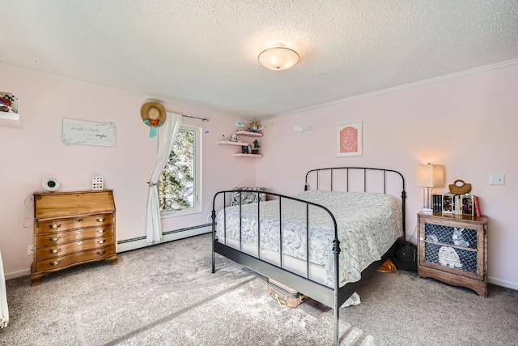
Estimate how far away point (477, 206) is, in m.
2.53
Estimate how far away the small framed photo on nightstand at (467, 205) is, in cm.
258.6
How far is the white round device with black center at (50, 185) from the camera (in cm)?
276.6
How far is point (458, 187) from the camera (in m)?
2.70
